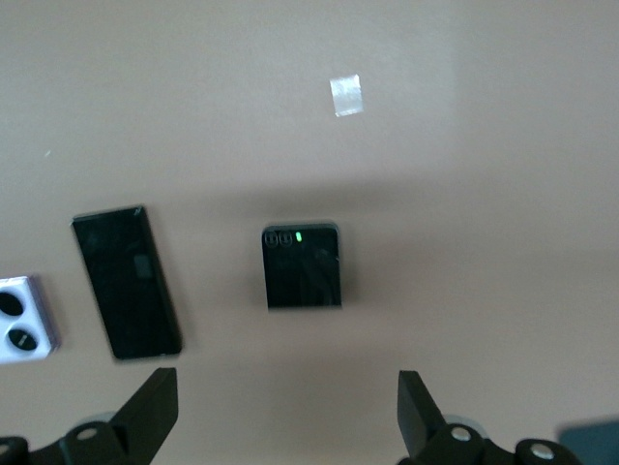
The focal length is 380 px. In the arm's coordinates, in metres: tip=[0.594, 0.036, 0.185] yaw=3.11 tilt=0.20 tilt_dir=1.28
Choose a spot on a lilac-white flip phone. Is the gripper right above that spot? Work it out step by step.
Lilac-white flip phone: at (24, 321)
Going straight down, the gripper lands at: (311, 248)
Offset right in the image ~ -0.290 m
Offset up in the image ~ -0.075 m
Image right, in the arm's axes = (cos(yaw), sin(yaw)) = (cos(3.11), sin(3.11)) = (-1.000, 0.032)
Image up, in the arm's axes = (-sin(yaw), cos(yaw)) = (-0.032, -1.000)
Move = offset right * image right + offset up * image up = -0.290 * (-1.000, 0.032) + (-0.075) * (-0.032, -1.000) = (0.292, 0.066) m
Target = tip + move = (0.594, 0.036) + (0.292, 0.066) = (0.886, 0.102) m
Distance to move = sqrt(0.292**2 + 0.066**2) = 0.299 m
Lined up (within 0.02 m)? 0.299 >= 0.02, so no
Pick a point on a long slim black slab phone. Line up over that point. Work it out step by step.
Long slim black slab phone: at (127, 283)
Going straight down, the gripper lands at: (311, 248)
Offset right in the image ~ -0.182 m
Offset up in the image ~ -0.037 m
Image right, in the arm's axes = (cos(yaw), sin(yaw)) = (cos(3.11), sin(3.11)) = (-1.000, 0.032)
Image up, in the arm's axes = (-sin(yaw), cos(yaw)) = (-0.032, -1.000)
Move = offset right * image right + offset up * image up = -0.182 * (-1.000, 0.032) + (-0.037) * (-0.032, -1.000) = (0.183, 0.031) m
Target = tip + move = (0.594, 0.036) + (0.183, 0.031) = (0.777, 0.067) m
Distance to move = sqrt(0.183**2 + 0.031**2) = 0.186 m
Lined up already (within 0.02 m)? 0.186 >= 0.02, so no
